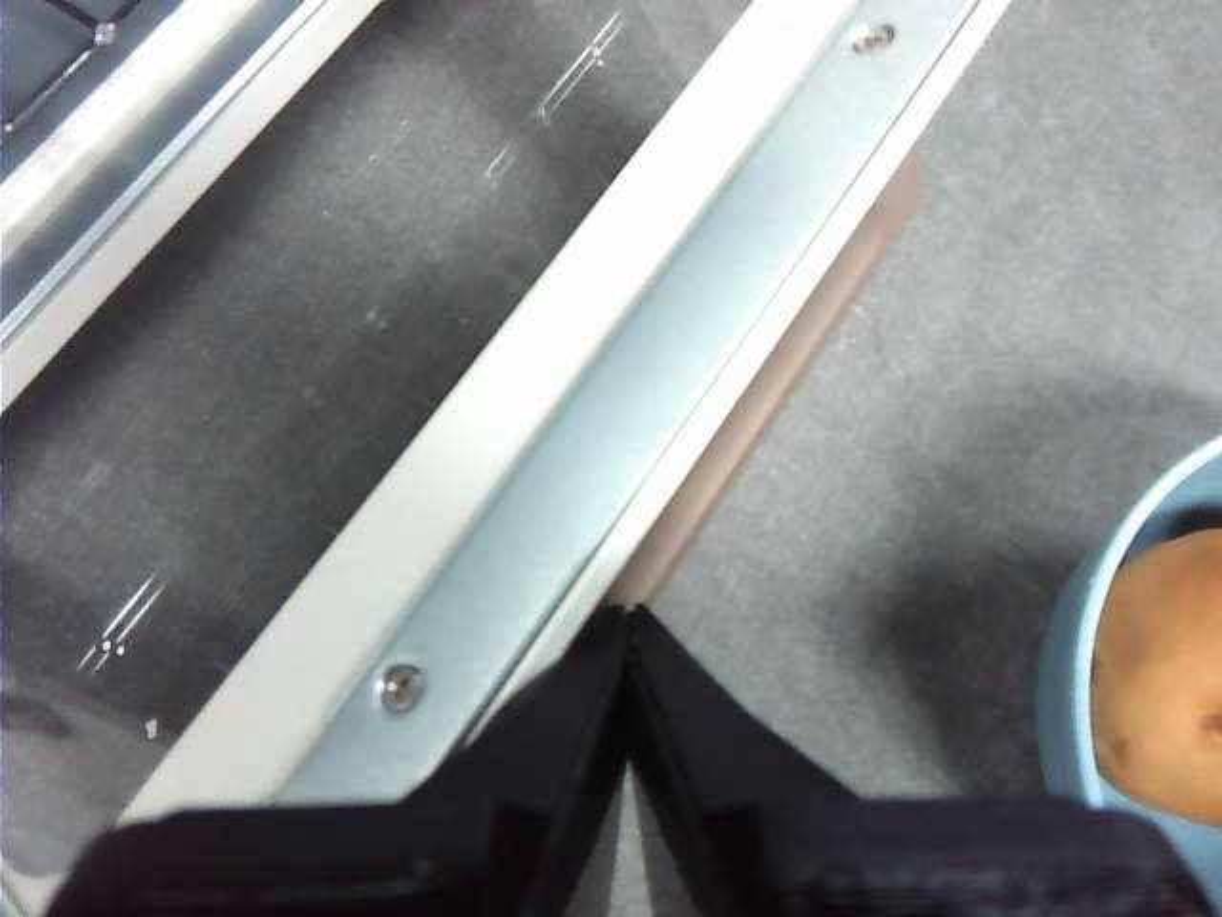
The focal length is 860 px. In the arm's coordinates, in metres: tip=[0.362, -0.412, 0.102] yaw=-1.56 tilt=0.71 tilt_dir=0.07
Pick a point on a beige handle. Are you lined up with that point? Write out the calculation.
Beige handle: pixel (762, 409)
Where the gripper would land if lowered straight down: (652, 712)
Offset right in the image ≈ 0.021 m
Offset up in the image ≈ 0.044 m
Image right, in the arm's axes = (cos(yaw), sin(yaw)) = (cos(-1.56), sin(-1.56)) = (0.011, -1.000)
Image up, in the arm's axes = (-sin(yaw), cos(yaw)) = (1.000, 0.011)
Move = offset right × image right + offset up × image up = 0.021 × (0.011, -1.000) + 0.044 × (1.000, 0.011) = (0.044, -0.021) m
Goal = tip + move = (0.362, -0.412) + (0.044, -0.021) = (0.406, -0.433) m
Distance to move = √(0.044² + (-0.021)²) = 0.049 m
Lined up (within 0.02 m)? 0.049 ≥ 0.02, so no
